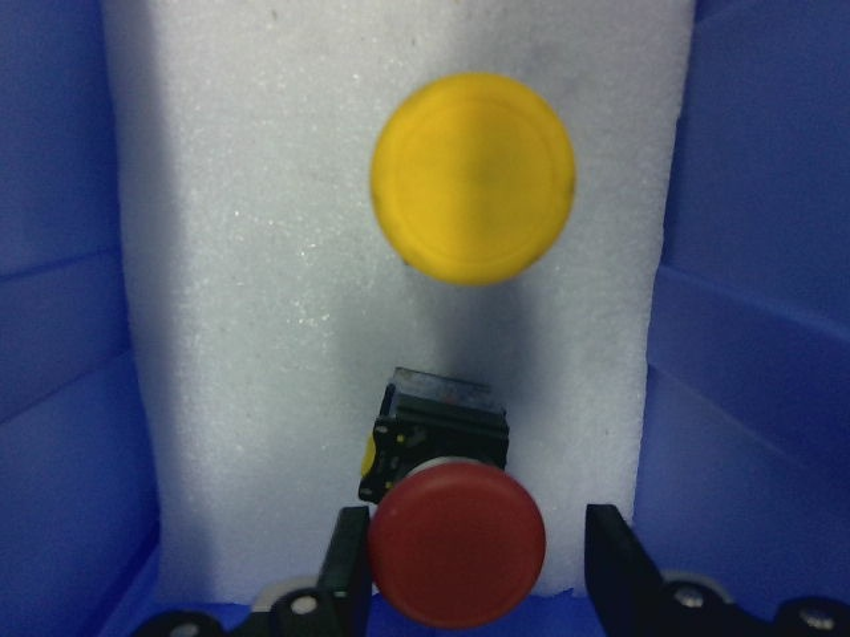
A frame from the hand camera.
What up/down adjustment of the end effector, in its own frame, centers it on the red button at (456, 534)? Measure in millimetres.
up 14
how much to move the arm left or right and up or down so it lines up with the blue plastic bin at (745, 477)
Measure in millimetres.
right 67, then up 19
Approach-axis distance from fingertips to the white foam sheet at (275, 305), please. Measure in millimetres. Number only.
38
Find how much the white foam sheet is above or below the end effector axis, per the wrist camera. Measure in millimetres.
up 59
I'd like to know the vertical offset, gripper frame, from my fingers' line to the yellow button at (473, 165). Measure in millimetres.
up 91
